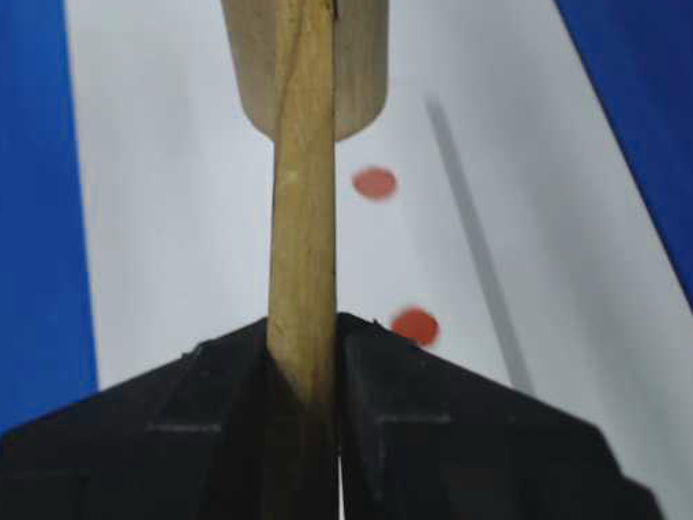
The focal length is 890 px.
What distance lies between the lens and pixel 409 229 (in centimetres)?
33.8

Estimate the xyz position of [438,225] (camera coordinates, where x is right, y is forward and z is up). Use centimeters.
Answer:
(3.5, 34.0, 1.3)

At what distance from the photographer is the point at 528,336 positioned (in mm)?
342

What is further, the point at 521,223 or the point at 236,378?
the point at 521,223

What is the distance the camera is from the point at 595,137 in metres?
0.394

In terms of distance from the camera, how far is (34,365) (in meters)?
0.320

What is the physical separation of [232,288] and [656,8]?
25.0 centimetres

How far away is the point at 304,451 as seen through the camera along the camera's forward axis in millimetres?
126

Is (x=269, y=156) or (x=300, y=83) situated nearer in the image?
(x=300, y=83)

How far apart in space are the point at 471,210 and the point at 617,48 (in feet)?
0.396

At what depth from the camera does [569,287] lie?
355 millimetres

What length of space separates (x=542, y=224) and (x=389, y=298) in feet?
0.279

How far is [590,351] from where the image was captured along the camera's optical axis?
341 mm

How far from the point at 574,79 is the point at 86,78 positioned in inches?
8.56

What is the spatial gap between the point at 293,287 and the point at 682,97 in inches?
12.94

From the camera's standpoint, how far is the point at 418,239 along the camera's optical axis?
0.336 metres

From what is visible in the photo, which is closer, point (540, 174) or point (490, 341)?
point (490, 341)

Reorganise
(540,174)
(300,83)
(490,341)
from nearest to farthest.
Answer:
(300,83), (490,341), (540,174)

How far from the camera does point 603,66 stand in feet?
1.361

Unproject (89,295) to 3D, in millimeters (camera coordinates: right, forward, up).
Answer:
(-98, 335, -14)

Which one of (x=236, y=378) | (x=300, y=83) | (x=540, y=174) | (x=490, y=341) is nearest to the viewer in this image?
(x=236, y=378)

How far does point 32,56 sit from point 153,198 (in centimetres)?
9.2

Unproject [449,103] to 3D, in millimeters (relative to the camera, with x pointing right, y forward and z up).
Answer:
(45, 393, 69)
